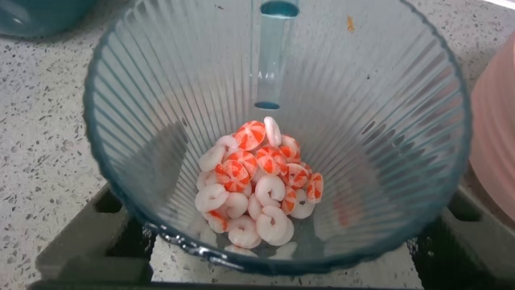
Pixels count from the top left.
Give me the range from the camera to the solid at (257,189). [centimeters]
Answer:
It's about 12.1 cm away.
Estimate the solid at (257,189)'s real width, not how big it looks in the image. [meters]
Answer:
Just about 0.014 m.
